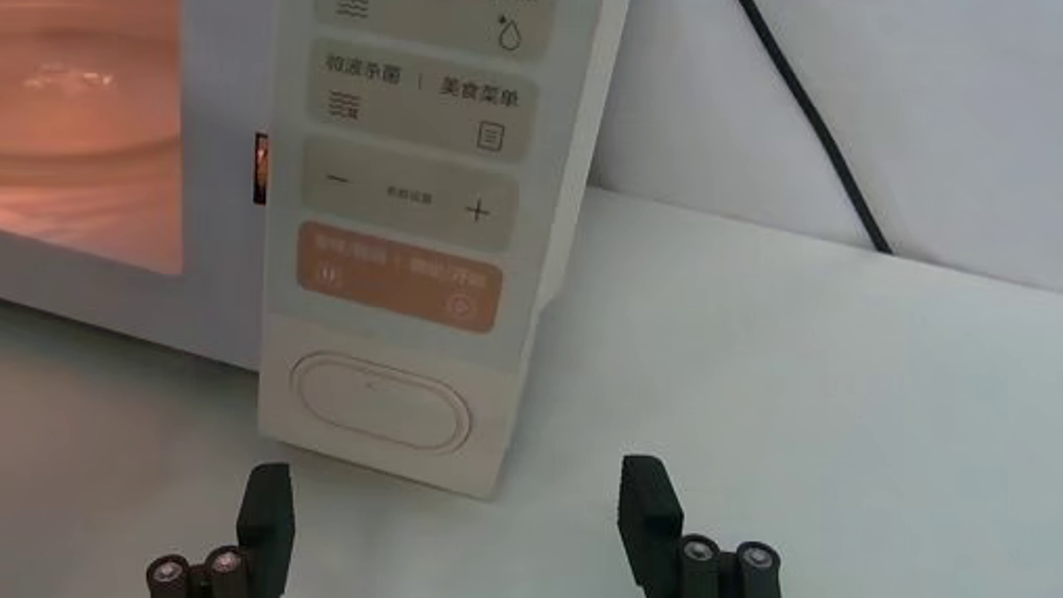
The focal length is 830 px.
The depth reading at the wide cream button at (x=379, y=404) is 25.5 cm.
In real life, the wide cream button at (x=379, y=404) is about 5.7 cm long.
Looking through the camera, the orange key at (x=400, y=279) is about 23.3 cm away.
